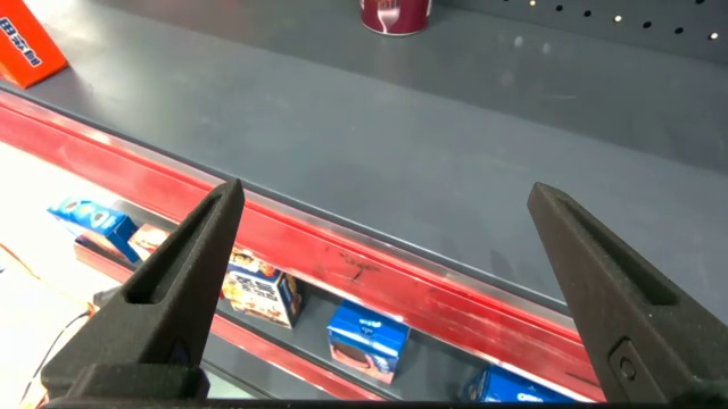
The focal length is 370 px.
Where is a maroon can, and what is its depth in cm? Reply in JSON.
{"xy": [395, 17], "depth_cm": 40.4}
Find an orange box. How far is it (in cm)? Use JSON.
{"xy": [31, 57], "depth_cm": 31.1}
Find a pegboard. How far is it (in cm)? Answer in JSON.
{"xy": [671, 26], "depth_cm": 38.8}
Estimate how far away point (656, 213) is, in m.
0.26
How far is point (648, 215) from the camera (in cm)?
25.5
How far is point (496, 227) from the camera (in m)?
0.24
